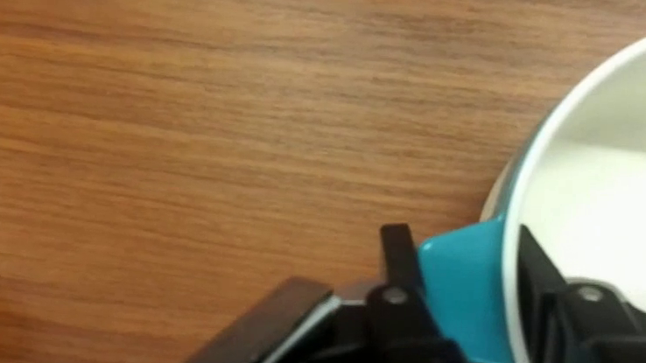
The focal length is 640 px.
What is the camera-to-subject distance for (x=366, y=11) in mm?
249

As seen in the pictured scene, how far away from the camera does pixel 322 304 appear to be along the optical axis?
4.67 inches

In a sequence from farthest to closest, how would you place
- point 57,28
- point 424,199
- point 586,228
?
point 57,28 > point 424,199 > point 586,228

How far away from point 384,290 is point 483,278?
2.5cm

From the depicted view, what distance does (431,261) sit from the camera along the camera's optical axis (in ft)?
0.498

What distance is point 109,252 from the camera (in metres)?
0.249

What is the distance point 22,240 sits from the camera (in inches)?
10.01

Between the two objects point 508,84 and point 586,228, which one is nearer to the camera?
point 586,228

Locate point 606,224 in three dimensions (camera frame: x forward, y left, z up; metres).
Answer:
(0.196, -0.088, -0.013)

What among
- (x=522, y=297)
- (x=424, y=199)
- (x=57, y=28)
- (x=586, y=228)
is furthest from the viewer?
(x=57, y=28)

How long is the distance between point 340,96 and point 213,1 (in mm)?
65

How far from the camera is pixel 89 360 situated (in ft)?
0.798

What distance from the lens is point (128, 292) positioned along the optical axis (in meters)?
0.245

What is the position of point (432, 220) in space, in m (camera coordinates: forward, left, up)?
(0.233, -0.040, -0.015)

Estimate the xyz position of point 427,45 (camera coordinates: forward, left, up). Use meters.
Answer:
(0.243, -0.040, 0.052)

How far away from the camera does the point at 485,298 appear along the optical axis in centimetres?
13.2

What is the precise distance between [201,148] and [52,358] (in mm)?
97

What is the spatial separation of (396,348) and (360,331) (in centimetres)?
1.3

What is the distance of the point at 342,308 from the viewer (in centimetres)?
12.2

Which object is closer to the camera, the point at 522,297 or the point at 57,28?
the point at 522,297

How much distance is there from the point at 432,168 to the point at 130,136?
11.7 cm

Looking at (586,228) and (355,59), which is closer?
(586,228)

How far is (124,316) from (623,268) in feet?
0.581
